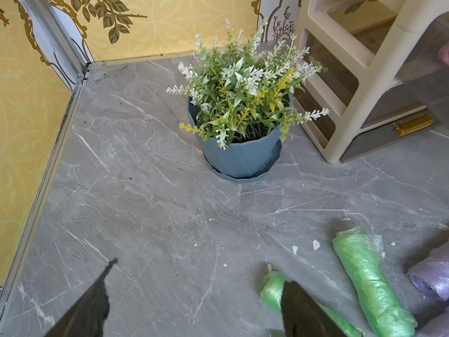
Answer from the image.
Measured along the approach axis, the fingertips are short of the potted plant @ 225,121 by 18 cm.
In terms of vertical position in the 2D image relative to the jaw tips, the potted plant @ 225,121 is further up.
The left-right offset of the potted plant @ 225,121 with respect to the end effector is 4 cm to the right.
